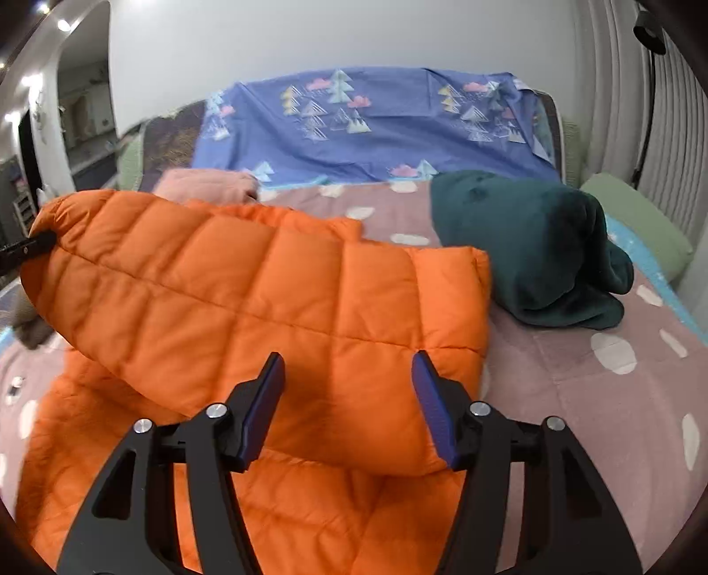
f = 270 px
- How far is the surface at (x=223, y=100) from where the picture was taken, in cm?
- The depth is 87 cm.
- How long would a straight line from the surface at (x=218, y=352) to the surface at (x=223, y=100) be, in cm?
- approx 122 cm
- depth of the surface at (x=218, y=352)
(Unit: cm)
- Close to 14 cm.
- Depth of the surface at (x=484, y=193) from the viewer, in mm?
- Depth: 256 mm.
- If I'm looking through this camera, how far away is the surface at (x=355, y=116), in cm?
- 84 cm, roughly.
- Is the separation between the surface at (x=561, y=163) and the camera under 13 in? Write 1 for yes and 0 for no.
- 0
